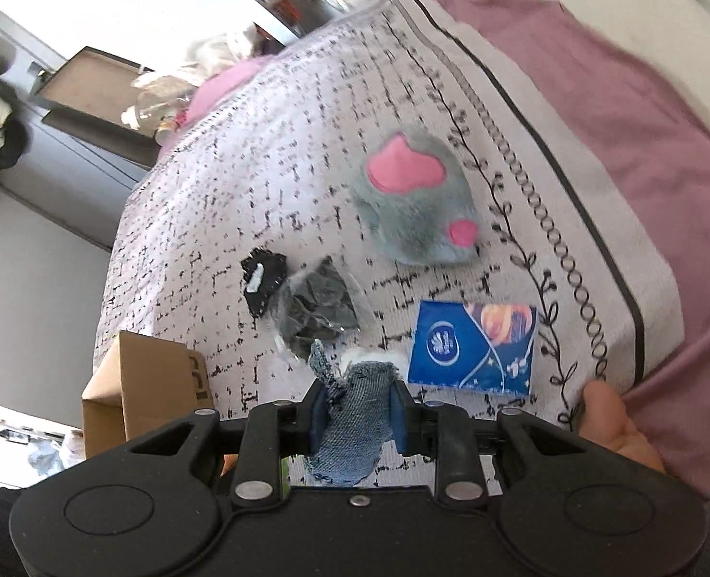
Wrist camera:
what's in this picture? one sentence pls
A wrist-camera view of a black gripper holding some denim above a patterned cloth with several small items scattered on it.

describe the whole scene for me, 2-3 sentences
A black gripper holds a piece of blue denim over a pale patterned cloth with a pink border. On the cloth are a grey fuzzy item with pink patches, a blue pack, a dark item in clear plastic, a small black item and an open cardboard box. Part of a person's hand shows at the lower right, and there is some clutter in the background.

How much distance separates the camera from the denim scrap at [356, 426]? Round it.
5 in

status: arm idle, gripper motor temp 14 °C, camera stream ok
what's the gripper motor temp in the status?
14 °C

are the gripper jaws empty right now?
No, they're holding denim.

